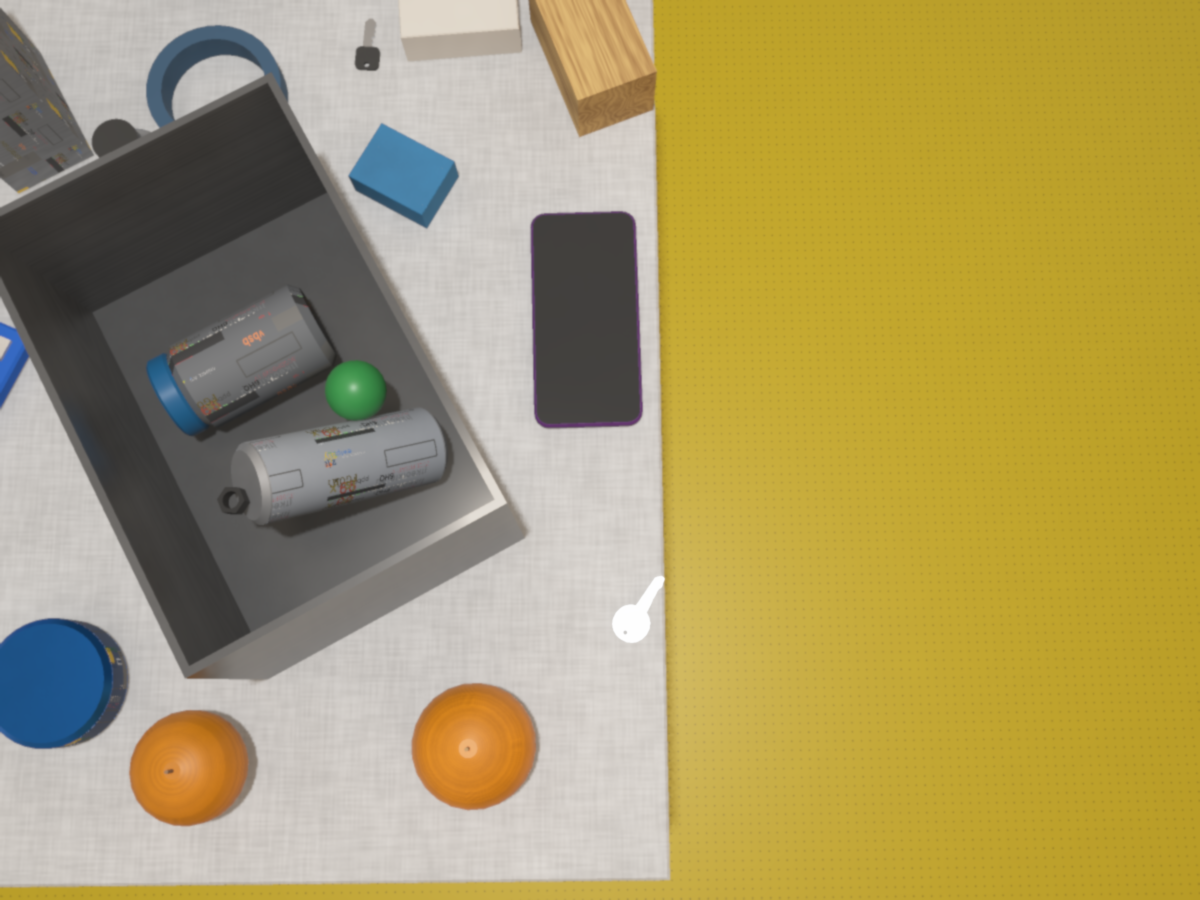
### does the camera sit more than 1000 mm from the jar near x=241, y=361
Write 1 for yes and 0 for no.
0

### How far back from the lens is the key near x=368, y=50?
About 921 mm from the camera.

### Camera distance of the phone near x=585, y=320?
876 mm, roughly.

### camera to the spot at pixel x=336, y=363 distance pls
Estimated at 875 mm.

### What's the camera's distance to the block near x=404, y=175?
I'd say 876 mm.

